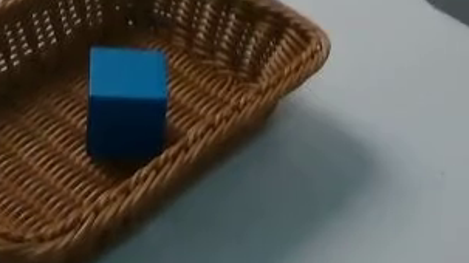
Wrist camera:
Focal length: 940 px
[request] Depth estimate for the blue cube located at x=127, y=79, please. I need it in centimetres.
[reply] Roughly 59.2 cm.
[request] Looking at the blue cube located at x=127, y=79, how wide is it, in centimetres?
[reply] Roughly 4.8 cm.
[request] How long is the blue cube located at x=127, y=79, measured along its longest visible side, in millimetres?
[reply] Roughly 71 mm.
